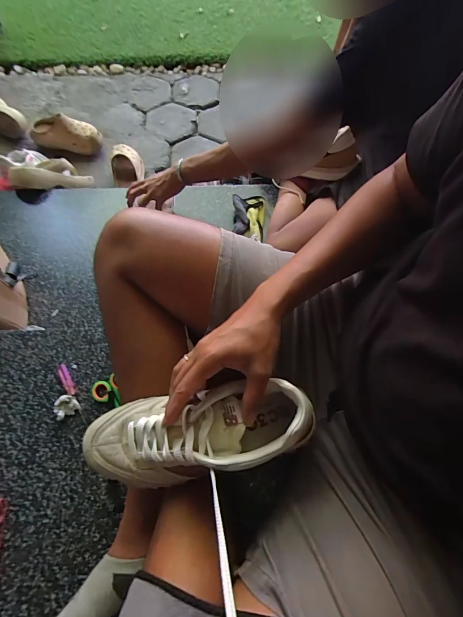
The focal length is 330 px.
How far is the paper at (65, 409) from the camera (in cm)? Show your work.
Opposite edges: (53, 411), (77, 400)
True span ≈ 4.6 cm
Span in the image = √((77 - 53)² + (411 - 400)²) = 26 px
Distance = focal length · true span / span in the image = 330 · 4.6 / 26 = 58.4 cm
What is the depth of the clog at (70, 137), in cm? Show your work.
Opposite edges: (31, 126), (102, 140)
True span ≈ 25.8 cm
Span in the image = √((102 - 31)² + (140 - 126)²) = 72 px
Distance = focal length · true span / span in the image = 330 · 25.8 / 72 = 118.2 cm
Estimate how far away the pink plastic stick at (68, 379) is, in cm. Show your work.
Opposite edges: (59, 364), (73, 395)
True span ≈ 5.9 cm
Span in the image = √((73 - 59)² + (395 - 364)²) = 34 px
Distance = focal length · true span / span in the image = 330 · 5.9 / 34 = 57.3 cm
